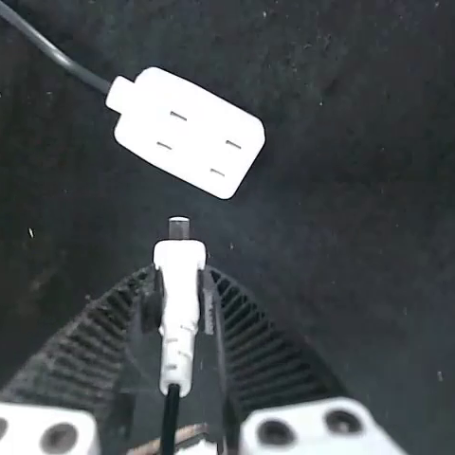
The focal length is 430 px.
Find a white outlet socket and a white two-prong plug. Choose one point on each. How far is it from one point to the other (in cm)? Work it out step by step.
White outlet socket: pixel (188, 146), depth ≈ 15.2 cm
White two-prong plug: pixel (176, 312), depth ≈ 11.5 cm
Difference across the image ≈ 5.1 cm
Depth difference = 15.2 − 11.5 = 3.7 cm
Straight-line distance = √(difference across the image² + depth difference²) = √(5.1² + 3.7²) = 6.3 cm
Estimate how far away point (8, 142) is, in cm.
17.5
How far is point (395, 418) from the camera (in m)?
0.23
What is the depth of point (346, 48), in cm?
15.3
